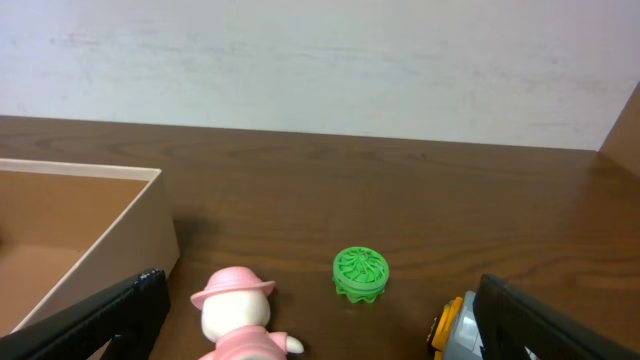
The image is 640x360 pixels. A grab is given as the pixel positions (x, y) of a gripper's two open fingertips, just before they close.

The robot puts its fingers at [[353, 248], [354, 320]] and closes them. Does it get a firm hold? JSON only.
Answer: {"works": true}

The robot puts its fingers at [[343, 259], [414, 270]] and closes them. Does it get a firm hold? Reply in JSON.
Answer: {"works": false, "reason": "slips"}

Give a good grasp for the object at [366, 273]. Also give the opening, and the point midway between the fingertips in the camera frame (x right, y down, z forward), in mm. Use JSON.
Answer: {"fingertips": [[322, 272], [396, 289]], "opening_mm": 71, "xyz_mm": [40, 97, 309]}

